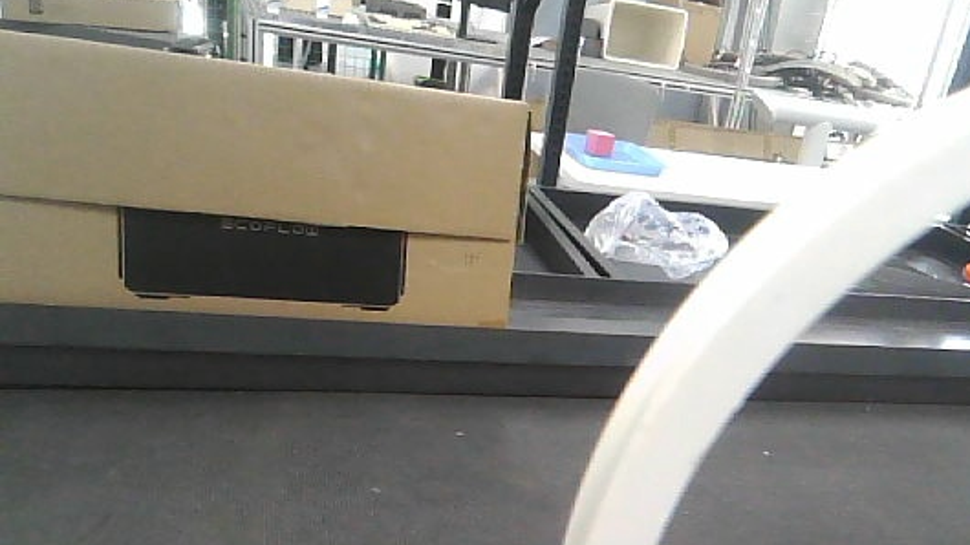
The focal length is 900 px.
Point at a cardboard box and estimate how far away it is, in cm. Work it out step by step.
Position in the image: (172, 181)
Endpoints: (248, 314), (265, 67)
Apparent span = √((265 - 248)² + (314 - 67)²) = 248 px
True span ≈ 21.5 cm
Distance = focal length · true span / apparent span = 900 · 21.5 / 248 = 78.0 cm
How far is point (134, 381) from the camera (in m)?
0.816
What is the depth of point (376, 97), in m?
0.793
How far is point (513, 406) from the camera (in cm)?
91.0
